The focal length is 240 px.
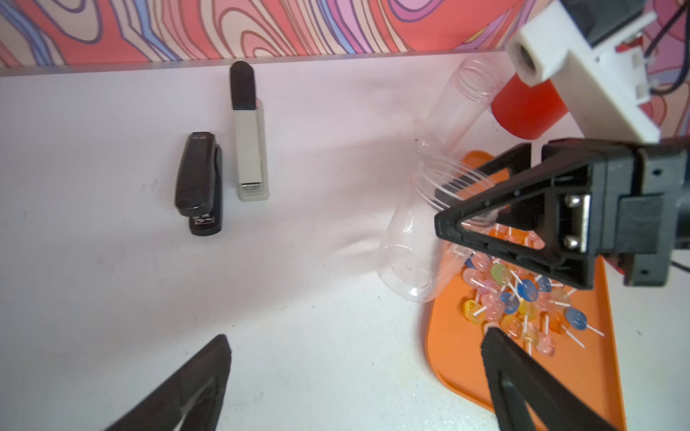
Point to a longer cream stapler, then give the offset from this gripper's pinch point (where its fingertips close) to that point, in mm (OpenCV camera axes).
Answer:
[251,148], offset (-102, -113, 163)

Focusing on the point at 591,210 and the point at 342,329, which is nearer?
the point at 591,210

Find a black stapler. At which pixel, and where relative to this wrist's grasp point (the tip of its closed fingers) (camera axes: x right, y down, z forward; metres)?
(199, 183), offset (-0.136, -0.075, 0.129)

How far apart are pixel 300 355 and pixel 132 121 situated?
0.32 metres

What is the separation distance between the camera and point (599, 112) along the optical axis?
5.49 inches

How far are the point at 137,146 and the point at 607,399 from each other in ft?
1.91

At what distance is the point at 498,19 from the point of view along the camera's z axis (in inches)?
20.43

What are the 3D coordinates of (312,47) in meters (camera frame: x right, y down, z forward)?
(-0.059, -0.273, 0.427)

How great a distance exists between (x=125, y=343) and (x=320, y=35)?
46.7 cm

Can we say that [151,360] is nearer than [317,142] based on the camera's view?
Yes

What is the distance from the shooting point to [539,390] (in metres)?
0.07

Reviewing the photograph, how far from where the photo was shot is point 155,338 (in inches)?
8.18

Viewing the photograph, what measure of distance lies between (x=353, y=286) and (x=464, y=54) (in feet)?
1.71

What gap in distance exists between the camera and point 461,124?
1.004ft

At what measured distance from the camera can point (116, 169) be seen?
0.26m

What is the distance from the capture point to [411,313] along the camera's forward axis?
0.26m

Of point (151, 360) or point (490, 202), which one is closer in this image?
point (490, 202)

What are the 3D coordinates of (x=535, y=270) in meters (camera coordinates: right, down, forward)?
(0.111, 0.033, 0.141)

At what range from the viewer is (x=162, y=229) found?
246mm
